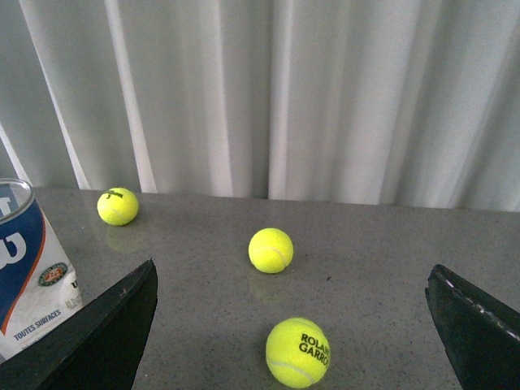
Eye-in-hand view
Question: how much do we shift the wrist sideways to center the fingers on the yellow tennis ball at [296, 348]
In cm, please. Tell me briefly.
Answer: Estimate: 2.8 cm right.

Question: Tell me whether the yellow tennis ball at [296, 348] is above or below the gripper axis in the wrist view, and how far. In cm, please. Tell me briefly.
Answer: 21.5 cm down.

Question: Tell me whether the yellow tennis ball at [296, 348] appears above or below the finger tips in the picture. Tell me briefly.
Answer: The yellow tennis ball at [296, 348] appears below the finger tips in the picture.

